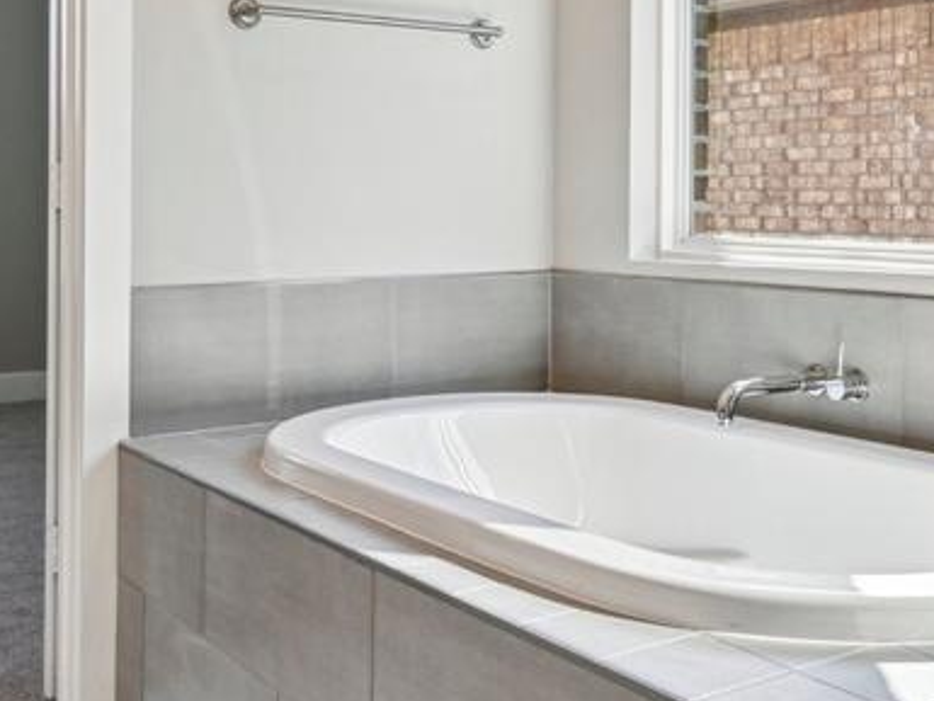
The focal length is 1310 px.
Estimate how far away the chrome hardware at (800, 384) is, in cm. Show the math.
Edge pixels: (712, 407), (870, 381)
Physical size ≈ 30.0 cm
Size in the image = √((870 - 712)² + (407 - 381)²) = 160 px
Depth = focal length × physical size / size in the image = 1310 × 30.0 / 160 = 245.6 cm
